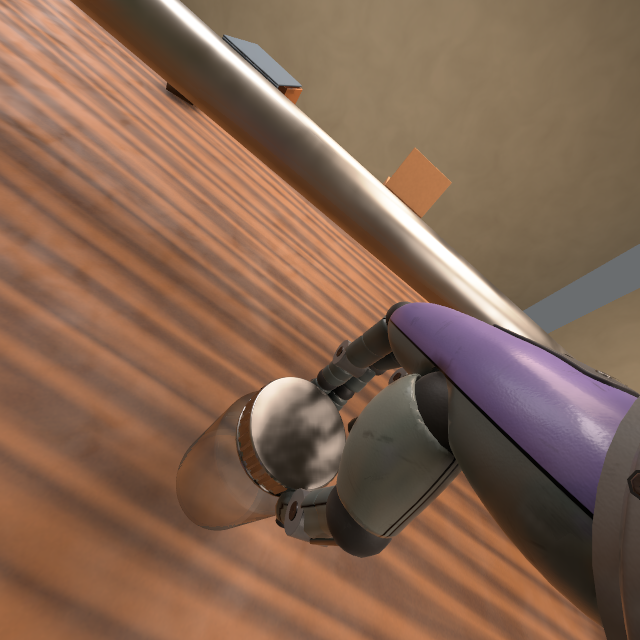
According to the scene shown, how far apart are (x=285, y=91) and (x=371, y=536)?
0.892 metres

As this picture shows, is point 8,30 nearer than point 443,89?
Yes

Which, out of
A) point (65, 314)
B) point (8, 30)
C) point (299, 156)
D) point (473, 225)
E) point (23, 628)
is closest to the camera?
point (23, 628)

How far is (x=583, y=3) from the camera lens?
260.2cm

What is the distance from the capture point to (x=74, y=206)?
11.33 inches

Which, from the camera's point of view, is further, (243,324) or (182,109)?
(182,109)

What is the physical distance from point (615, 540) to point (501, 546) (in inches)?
17.47

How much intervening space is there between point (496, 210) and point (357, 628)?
4451 mm

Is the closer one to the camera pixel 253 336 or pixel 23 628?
pixel 23 628

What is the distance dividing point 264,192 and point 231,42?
1.206 ft

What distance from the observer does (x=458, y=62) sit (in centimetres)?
303.4

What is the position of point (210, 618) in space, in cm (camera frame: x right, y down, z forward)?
(-6.8, 18.5, 18.2)

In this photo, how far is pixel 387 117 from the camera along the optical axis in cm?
346.8

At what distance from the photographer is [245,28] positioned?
334.1 cm

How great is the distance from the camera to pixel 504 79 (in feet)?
9.895

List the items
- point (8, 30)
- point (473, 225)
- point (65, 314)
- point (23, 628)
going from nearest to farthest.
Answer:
1. point (23, 628)
2. point (65, 314)
3. point (8, 30)
4. point (473, 225)

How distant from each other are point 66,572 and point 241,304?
24.2 centimetres

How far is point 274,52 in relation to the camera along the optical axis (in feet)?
11.147

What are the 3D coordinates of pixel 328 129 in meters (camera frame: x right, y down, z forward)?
(0.107, -2.405, 3.705)

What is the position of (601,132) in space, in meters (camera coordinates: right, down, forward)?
(2.926, -1.949, 3.051)

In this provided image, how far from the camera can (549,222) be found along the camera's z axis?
3647 mm

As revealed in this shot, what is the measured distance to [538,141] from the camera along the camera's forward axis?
3.228m

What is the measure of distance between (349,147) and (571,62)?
7.421 ft
